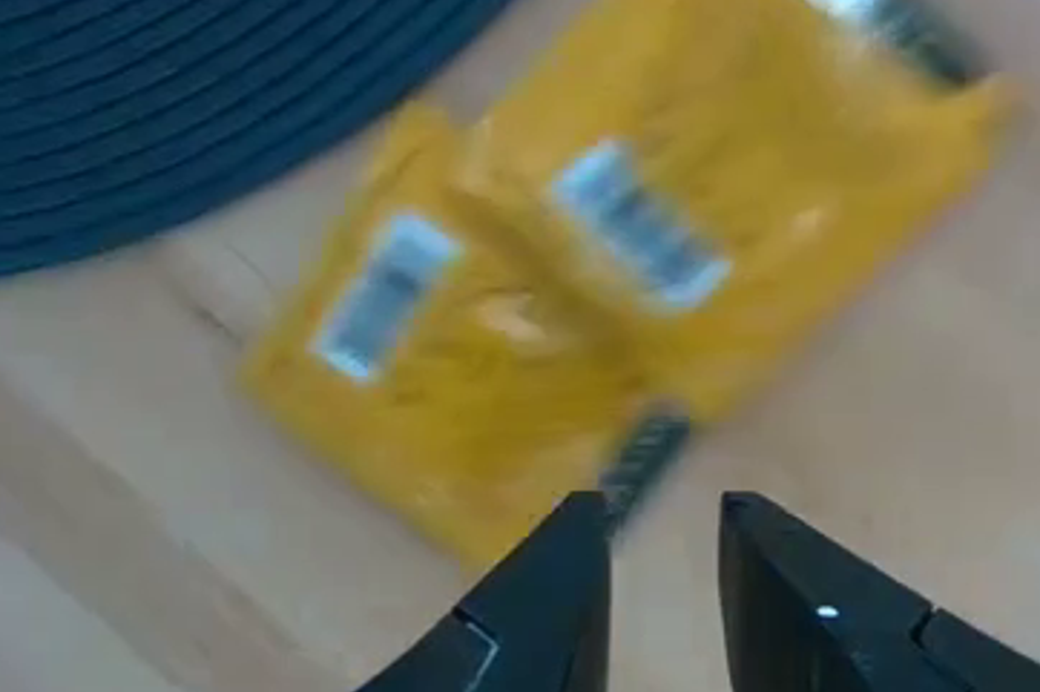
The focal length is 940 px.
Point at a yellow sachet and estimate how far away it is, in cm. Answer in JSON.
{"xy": [748, 130], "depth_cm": 15.6}
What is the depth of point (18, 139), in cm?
17.5
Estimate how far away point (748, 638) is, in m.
0.093
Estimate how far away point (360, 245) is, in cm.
16.7
